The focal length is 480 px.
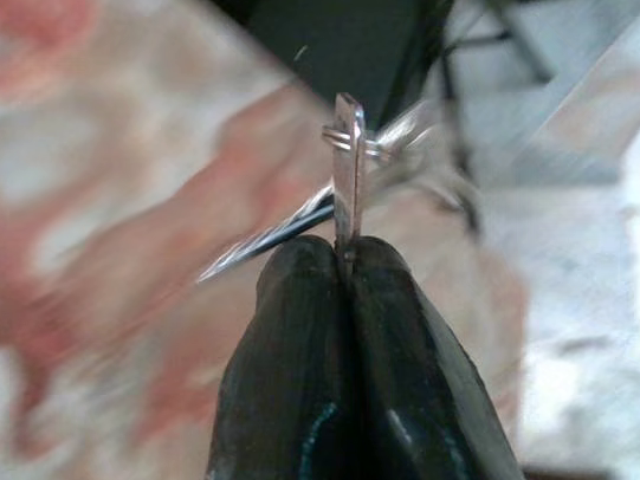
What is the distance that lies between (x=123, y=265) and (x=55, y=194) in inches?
1.38

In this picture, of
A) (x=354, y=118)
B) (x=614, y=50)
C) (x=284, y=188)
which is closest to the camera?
(x=354, y=118)

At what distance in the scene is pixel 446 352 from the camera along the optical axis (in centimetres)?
6.6

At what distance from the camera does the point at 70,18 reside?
15.7 cm

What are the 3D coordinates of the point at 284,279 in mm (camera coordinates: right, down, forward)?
(-6, 6, 74)

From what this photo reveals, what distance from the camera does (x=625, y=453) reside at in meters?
0.676

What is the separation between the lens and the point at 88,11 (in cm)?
16.2

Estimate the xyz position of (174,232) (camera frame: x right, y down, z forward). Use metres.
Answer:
(-0.059, -0.003, 0.191)

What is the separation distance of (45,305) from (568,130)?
93.0 centimetres

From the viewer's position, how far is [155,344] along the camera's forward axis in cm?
18.6

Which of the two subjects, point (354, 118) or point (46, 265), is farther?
point (46, 265)

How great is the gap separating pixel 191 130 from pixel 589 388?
75.1 centimetres

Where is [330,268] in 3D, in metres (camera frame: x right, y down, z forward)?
(0.002, 0.005, 0.076)

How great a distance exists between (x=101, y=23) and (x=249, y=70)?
0.070 metres

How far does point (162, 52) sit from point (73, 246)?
0.275 ft

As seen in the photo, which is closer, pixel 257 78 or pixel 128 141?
pixel 128 141

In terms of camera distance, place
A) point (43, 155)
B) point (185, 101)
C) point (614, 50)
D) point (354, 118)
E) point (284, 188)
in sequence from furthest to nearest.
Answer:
point (614, 50), point (284, 188), point (185, 101), point (43, 155), point (354, 118)

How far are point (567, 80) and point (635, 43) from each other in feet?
0.414

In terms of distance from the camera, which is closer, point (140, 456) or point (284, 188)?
point (140, 456)

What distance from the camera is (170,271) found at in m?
0.190

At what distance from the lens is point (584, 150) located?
84.7 cm

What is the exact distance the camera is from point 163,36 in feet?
0.606

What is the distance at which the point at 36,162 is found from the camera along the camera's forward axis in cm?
15.2
